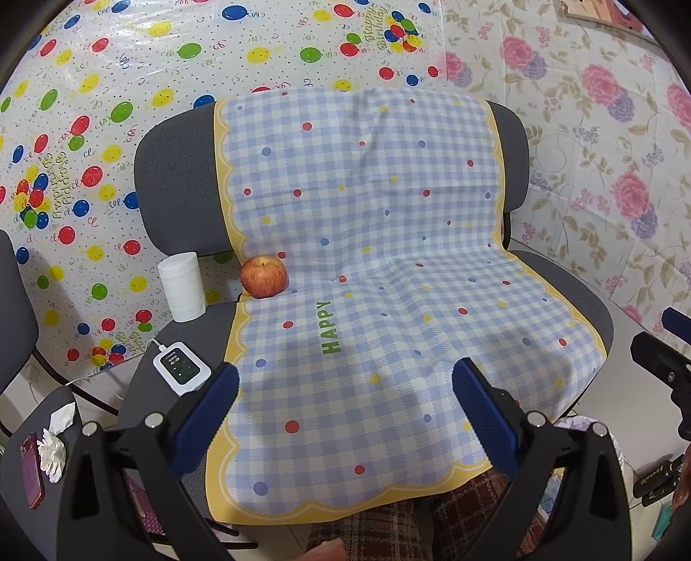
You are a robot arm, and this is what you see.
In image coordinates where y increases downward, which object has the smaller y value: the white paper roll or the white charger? the white paper roll
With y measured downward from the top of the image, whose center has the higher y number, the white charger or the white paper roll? the white charger
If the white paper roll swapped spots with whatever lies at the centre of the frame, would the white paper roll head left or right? right
